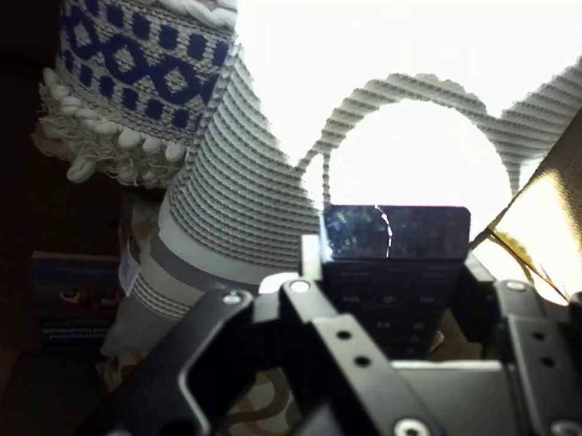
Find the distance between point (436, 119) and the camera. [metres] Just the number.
0.28
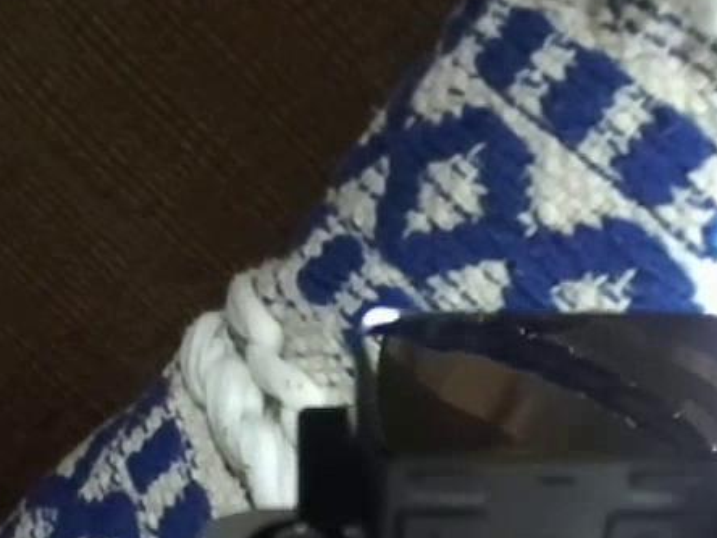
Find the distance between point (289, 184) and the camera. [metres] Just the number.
0.36
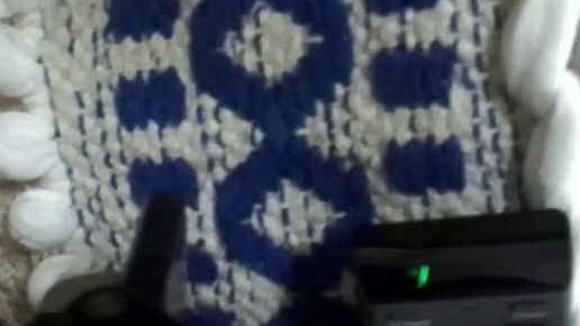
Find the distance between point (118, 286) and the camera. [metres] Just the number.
0.12
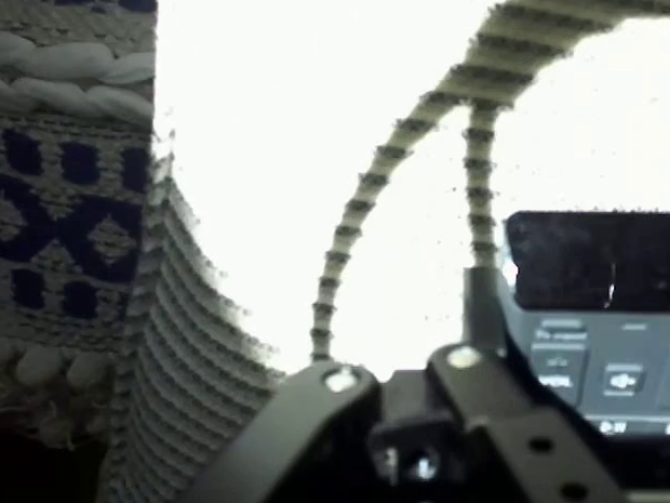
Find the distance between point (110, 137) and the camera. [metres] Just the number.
0.33
